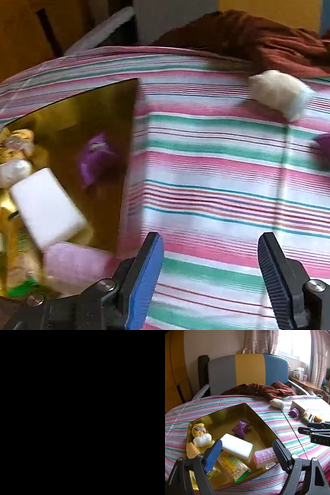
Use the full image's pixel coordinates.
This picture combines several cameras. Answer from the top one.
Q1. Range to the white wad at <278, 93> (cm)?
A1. 26.6 cm

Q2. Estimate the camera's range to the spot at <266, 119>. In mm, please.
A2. 287 mm

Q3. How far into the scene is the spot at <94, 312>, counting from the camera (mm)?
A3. 66 mm

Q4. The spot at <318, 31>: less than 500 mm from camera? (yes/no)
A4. no

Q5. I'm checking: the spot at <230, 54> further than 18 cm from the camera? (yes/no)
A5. yes

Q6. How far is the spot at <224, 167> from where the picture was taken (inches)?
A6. 10.1 in

